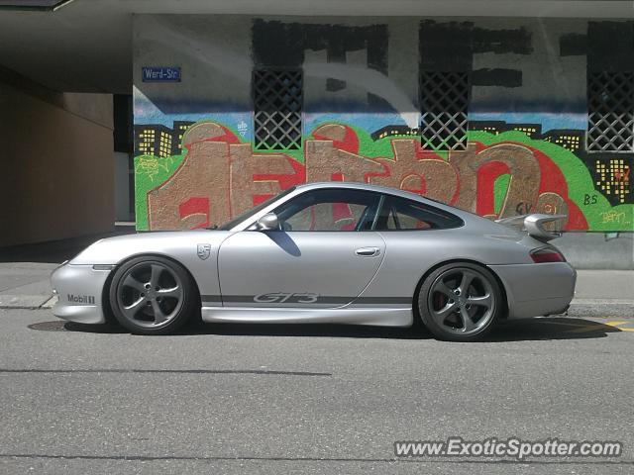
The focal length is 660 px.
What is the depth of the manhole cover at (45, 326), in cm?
637.9
